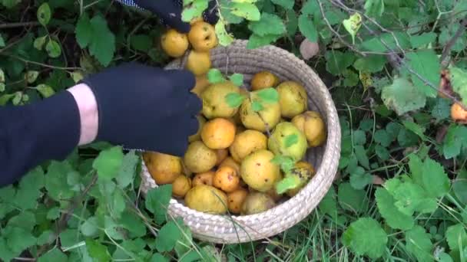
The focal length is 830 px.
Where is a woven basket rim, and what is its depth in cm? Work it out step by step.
Position in the image: (326, 153)
Endpoints: (203, 239), (328, 92)
Apparent span = sqrt((328 - 203)^2 + (239 - 92)^2) = 193 px
Actual span: about 30.3 cm
Depth = focal length * actual span / apparent span = 830 * 30.3 / 193 = 130.3 cm
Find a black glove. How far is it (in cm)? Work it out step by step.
Position in the image: (145, 107)
Endpoints: (82, 81), (197, 122)
Apparent span = sqrt((197 - 82)^2 + (122 - 81)^2) = 122 px
Actual span: about 17.5 cm
Depth = focal length * actual span / apparent span = 830 * 17.5 / 122 = 119.1 cm
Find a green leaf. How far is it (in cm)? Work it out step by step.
Position in the image: (425, 70)
Endpoints: (419, 50), (432, 96)
Apparent span = sqrt((432 - 419)^2 + (96 - 50)^2) = 48 px
Actual span: about 6.6 cm
Depth = focal length * actual span / apparent span = 830 * 6.6 / 48 = 114.1 cm
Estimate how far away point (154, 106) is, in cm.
117.9
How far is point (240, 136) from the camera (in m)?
1.320
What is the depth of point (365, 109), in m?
1.451
